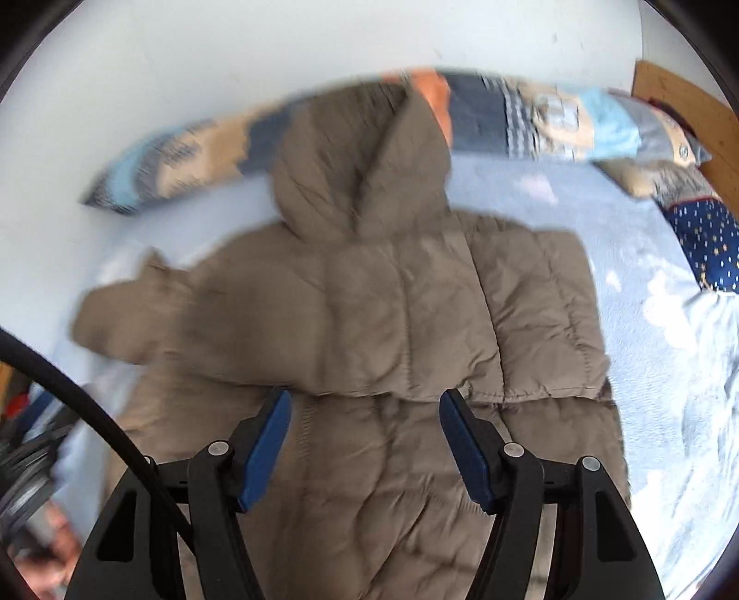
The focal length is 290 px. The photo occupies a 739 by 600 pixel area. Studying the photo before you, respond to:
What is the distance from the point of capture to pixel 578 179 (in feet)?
1.358

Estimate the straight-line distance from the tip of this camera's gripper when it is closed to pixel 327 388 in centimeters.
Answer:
8.5

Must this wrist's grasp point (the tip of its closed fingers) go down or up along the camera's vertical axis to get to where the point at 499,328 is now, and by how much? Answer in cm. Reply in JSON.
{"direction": "up", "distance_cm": 2.6}

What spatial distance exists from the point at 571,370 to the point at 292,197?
37.1cm

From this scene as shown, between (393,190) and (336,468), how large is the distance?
0.306m

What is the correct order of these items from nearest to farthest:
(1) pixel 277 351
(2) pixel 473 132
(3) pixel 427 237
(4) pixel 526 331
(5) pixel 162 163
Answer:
(4) pixel 526 331, (1) pixel 277 351, (3) pixel 427 237, (2) pixel 473 132, (5) pixel 162 163

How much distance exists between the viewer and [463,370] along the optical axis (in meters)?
0.190

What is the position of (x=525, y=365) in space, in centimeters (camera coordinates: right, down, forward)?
(11.6, 3.6, 17.8)

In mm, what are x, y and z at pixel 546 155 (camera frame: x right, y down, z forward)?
(391, -344, 442)

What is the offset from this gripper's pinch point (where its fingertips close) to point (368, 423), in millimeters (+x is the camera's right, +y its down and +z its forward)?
(2, 40, 61)

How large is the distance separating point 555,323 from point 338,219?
0.281 meters

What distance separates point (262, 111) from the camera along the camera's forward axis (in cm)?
83.2

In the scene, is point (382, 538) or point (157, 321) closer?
point (382, 538)

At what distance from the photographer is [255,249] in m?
0.346

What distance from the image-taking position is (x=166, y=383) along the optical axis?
23.5 cm

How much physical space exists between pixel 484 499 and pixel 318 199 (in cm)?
37.2

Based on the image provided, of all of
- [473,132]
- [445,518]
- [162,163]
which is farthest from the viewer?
[162,163]

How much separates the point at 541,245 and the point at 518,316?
0.093 m

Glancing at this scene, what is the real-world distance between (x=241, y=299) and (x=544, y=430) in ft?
0.892

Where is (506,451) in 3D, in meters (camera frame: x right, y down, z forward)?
(0.042, 0.040, 0.069)

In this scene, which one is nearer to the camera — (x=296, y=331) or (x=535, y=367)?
(x=535, y=367)

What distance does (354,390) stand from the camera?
0.204 metres

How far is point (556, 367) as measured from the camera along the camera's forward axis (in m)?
0.168

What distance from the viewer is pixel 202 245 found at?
0.454 m

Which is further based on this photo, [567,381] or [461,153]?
[461,153]

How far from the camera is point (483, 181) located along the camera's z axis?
0.439m

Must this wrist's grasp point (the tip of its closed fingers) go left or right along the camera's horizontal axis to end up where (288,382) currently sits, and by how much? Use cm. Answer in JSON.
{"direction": "left", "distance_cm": 6.0}
